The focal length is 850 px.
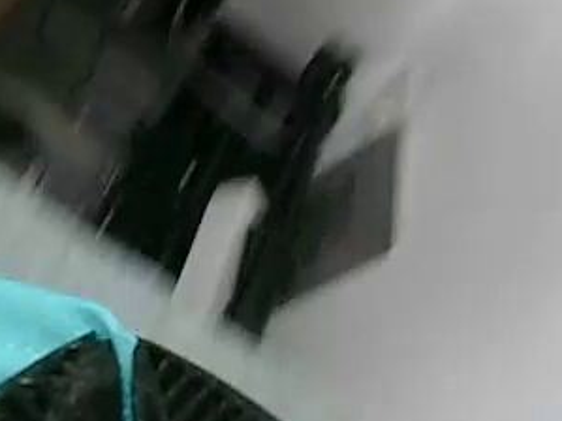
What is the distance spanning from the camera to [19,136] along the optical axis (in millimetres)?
1177

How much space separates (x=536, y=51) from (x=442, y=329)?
34.7 cm

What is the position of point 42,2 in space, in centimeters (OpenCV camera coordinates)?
(-37.4, -32.8, 131.1)

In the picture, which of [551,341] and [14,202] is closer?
[14,202]

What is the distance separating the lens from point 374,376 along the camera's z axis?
875 mm

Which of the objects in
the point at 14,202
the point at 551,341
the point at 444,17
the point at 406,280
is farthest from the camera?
the point at 444,17

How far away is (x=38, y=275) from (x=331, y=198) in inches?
31.92

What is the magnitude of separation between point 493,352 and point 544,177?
18.6 centimetres

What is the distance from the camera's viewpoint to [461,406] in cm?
76.9

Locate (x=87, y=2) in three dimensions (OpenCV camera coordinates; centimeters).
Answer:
(-31.6, -34.2, 137.3)

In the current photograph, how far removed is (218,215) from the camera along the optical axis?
1127mm

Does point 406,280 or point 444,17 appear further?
point 444,17

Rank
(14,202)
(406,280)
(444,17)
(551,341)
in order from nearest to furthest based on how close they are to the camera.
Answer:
(14,202) < (551,341) < (406,280) < (444,17)

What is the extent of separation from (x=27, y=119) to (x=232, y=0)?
0.504 metres

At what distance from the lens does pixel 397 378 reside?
0.849m

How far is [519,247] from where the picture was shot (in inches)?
32.67

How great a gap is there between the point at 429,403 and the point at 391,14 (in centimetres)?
70.5

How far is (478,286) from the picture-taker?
2.761 ft

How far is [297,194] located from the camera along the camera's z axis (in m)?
1.198

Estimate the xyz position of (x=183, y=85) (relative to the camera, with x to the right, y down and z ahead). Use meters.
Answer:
(-0.155, -0.200, 1.357)

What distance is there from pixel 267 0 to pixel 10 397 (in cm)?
143.2

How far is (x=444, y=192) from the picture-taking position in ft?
3.183

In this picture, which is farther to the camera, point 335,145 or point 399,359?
point 335,145
